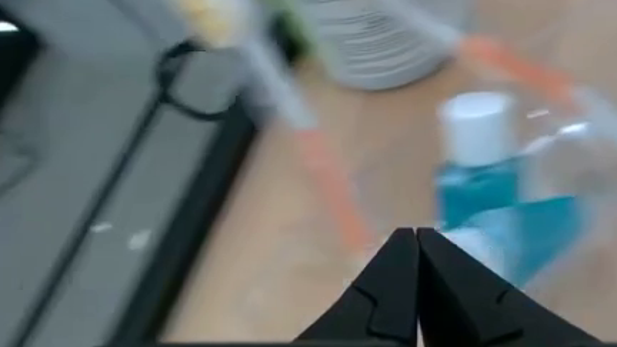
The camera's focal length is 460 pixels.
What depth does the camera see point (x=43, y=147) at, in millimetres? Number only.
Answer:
1826
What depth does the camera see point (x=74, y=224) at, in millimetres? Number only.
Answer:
1585
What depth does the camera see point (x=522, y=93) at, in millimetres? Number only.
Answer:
236
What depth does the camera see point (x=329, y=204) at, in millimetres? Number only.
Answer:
258
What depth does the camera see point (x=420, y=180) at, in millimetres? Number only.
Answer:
241
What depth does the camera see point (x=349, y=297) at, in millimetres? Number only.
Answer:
72
